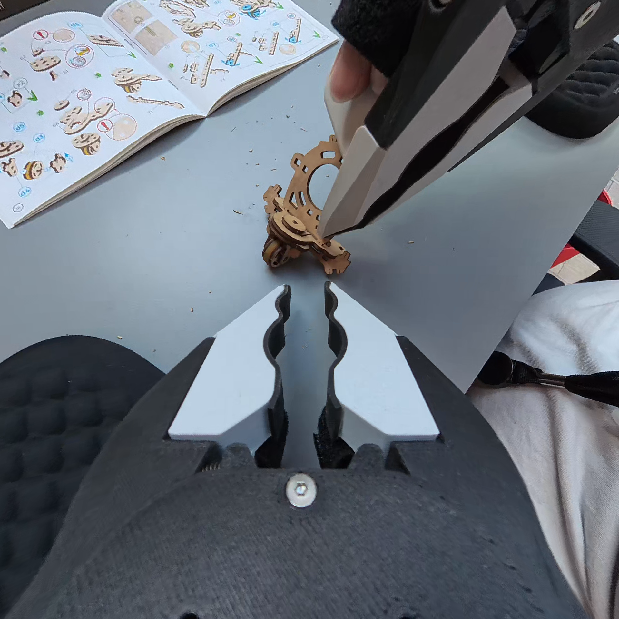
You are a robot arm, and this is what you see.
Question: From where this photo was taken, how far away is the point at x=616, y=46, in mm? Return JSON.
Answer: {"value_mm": 233}

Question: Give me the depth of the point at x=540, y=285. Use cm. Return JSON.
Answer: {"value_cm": 32.3}

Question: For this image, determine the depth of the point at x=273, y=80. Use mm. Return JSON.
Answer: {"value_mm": 221}

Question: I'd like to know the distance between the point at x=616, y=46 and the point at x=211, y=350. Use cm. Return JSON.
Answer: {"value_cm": 42.2}

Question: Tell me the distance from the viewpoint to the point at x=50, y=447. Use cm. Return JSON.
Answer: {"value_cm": 11.8}

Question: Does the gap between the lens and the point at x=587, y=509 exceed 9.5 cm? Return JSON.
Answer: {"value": true}

